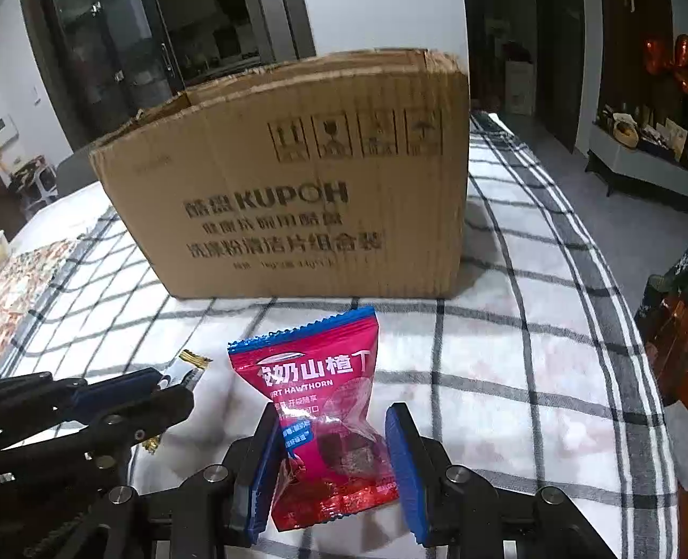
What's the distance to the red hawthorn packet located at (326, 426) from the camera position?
9.8 cm
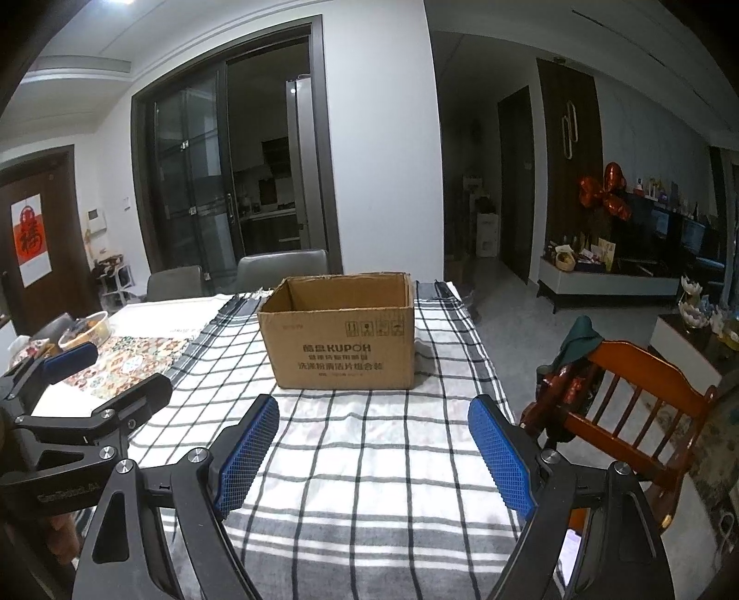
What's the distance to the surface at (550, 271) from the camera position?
209.0 cm
